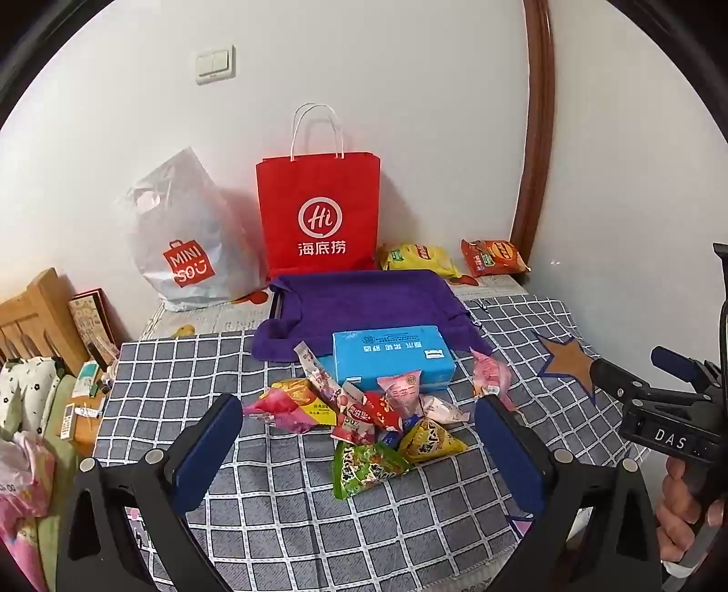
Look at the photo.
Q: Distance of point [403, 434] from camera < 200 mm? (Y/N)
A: N
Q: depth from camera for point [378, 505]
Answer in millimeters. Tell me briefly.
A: Looks like 246 mm.
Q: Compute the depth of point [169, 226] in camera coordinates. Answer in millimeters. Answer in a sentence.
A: It's about 395 mm away.
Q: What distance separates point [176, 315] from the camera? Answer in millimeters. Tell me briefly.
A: Roughly 504 mm.
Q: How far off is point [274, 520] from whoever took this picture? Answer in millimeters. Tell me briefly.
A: Looks like 223 mm.
